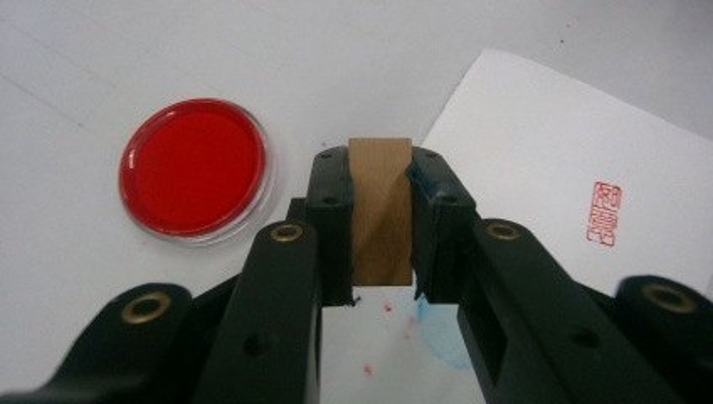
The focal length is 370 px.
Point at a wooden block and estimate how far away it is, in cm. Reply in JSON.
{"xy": [379, 155], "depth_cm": 10.2}
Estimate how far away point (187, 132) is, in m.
0.195
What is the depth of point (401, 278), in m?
0.104
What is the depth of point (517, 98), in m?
0.203
